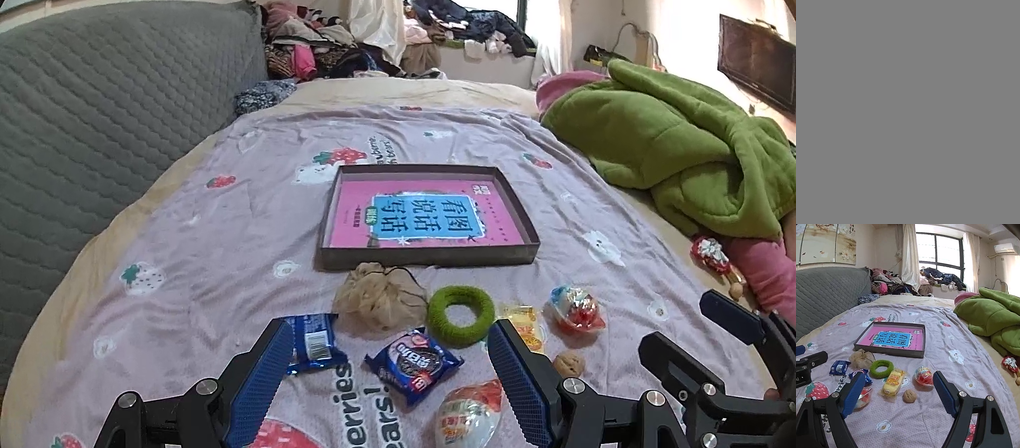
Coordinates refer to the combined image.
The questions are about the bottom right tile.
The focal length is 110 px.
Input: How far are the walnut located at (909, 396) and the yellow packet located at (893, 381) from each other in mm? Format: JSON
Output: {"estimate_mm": 58}
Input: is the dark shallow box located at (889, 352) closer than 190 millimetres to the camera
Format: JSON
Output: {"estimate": false}
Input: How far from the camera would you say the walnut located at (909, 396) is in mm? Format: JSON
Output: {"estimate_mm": 228}
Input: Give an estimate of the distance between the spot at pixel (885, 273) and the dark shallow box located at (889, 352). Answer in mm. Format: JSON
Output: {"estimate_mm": 2140}
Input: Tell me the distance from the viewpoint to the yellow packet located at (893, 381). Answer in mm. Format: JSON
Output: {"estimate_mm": 257}
